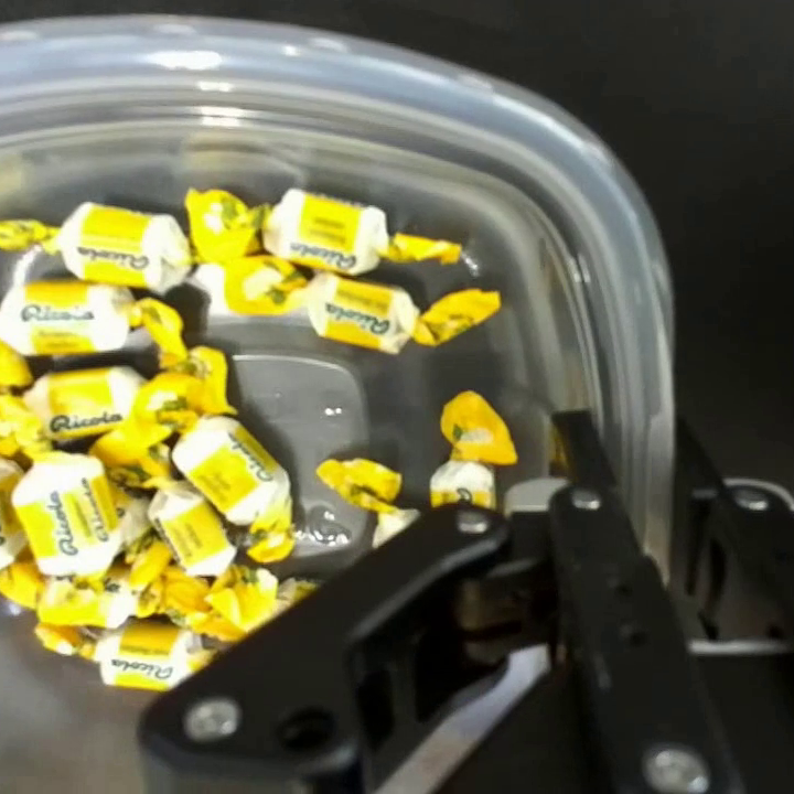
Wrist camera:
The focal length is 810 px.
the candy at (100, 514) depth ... 0.177m
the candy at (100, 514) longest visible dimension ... 0.028m
